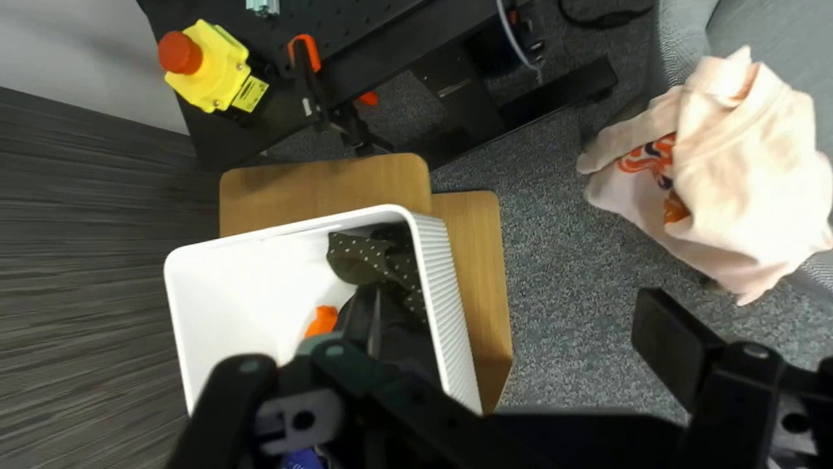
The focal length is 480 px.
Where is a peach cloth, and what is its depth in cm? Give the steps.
Location: (710, 170)
Opposite edges: (661, 95), (788, 273)
Span in the image = sqrt((788 - 661)^2 + (273 - 95)^2) = 219 px
Actual span ≈ 16.0 cm
Distance from the camera = focal length * actual span / span in the image = 480 * 16.0 / 219 = 35.1 cm
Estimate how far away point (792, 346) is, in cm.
104.1
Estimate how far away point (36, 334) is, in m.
0.555
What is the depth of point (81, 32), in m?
0.610
